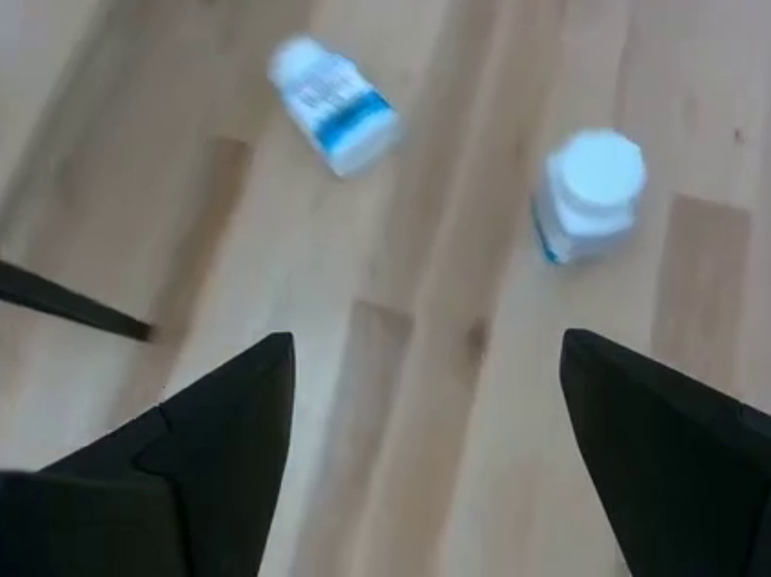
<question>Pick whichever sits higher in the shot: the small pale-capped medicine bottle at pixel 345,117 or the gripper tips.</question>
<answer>the small pale-capped medicine bottle at pixel 345,117</answer>
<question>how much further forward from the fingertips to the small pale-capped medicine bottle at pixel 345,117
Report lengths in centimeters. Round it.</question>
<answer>around 26 centimeters</answer>
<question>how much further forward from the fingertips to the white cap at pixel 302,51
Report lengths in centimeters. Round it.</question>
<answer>around 30 centimeters</answer>
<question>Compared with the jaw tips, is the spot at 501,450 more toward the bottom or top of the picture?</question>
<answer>bottom</answer>
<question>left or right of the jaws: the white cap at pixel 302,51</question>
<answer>left</answer>
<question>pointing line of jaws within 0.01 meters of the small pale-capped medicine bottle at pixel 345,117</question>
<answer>no</answer>
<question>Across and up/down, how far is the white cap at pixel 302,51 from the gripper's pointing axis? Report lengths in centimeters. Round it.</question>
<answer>left by 6 centimeters / up by 5 centimeters</answer>
